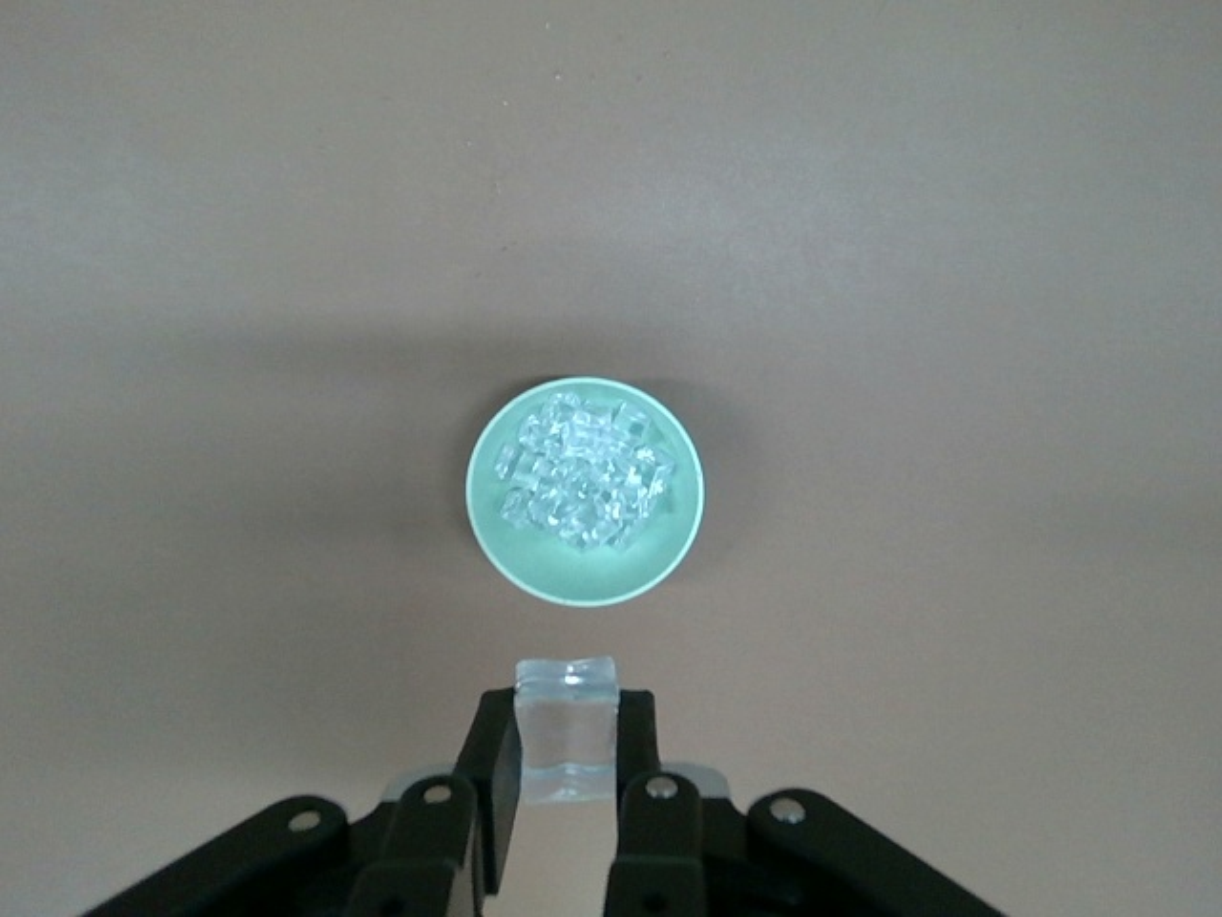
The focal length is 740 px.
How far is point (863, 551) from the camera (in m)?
0.479
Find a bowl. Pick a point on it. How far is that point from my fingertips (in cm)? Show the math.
Where the fingertips would meet: pixel (566, 730), depth ≈ 16.4 cm
Bowl: pixel (537, 562), depth ≈ 44.0 cm
Ahead = object depth − fingertip depth = 44.0 − 16.4 = 27.6 cm
Right of the fingertips ≈ -3.5 cm
Down from the fingertips ≈ 0.0 cm
Total distance = √(ahead² + right² + down²) = √(27.6² + (-3.5)² + 0.0²) = 27.8 cm
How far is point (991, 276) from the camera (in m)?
0.436
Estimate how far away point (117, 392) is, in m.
0.457
